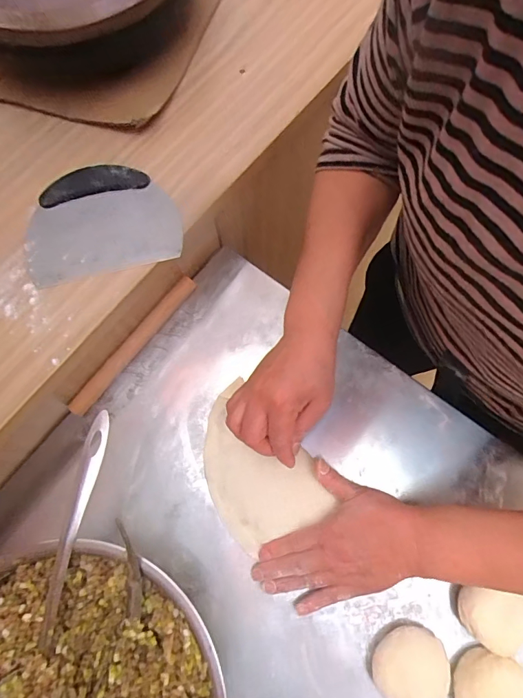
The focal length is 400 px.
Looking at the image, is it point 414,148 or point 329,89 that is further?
point 329,89

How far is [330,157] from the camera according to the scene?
1.221ft

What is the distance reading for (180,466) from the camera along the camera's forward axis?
0.44 meters

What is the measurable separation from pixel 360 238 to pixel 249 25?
34.0 cm

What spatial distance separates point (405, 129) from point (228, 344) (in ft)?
0.93

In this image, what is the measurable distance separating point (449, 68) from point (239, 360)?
1.061 ft

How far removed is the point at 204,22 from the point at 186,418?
0.48 m

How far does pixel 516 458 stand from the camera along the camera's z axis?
43.5 centimetres

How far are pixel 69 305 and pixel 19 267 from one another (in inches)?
2.69

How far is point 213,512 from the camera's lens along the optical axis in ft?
1.39

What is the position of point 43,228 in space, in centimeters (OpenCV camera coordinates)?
(-22.2, -12.3, 41.2)

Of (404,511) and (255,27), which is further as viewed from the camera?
(255,27)

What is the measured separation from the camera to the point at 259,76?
483 millimetres

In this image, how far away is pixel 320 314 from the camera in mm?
376

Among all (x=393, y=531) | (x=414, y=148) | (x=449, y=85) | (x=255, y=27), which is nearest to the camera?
(x=449, y=85)

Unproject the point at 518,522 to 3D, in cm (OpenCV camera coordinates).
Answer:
(20.3, 13.7, 31.9)

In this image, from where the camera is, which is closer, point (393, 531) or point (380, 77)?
point (380, 77)

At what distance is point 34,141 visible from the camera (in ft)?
1.49

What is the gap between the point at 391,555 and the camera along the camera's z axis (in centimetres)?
35.6

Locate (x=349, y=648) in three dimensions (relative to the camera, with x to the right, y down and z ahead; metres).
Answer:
(0.084, 0.286, 0.386)

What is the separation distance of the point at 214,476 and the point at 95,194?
1.051 feet

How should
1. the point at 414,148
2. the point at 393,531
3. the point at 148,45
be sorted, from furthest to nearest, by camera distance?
1. the point at 148,45
2. the point at 393,531
3. the point at 414,148

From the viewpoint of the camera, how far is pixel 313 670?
381 mm
